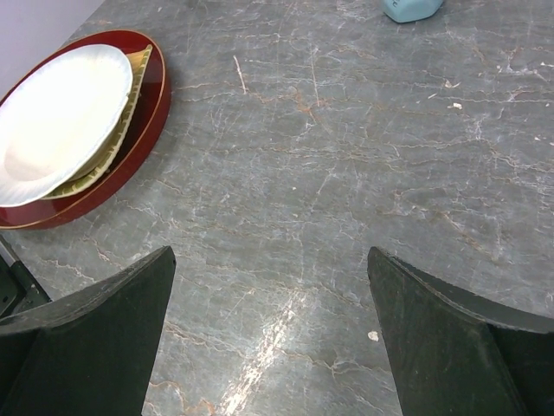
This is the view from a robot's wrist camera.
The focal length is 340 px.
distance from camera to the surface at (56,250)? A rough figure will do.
Close to 36 centimetres.
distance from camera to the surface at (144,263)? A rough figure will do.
Close to 12 centimetres.
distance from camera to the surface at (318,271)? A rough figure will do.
Close to 26 centimetres.
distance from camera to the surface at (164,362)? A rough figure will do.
Close to 27 centimetres.
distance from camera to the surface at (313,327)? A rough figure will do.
Close to 25 centimetres.
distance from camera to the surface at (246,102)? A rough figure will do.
Close to 37 centimetres.
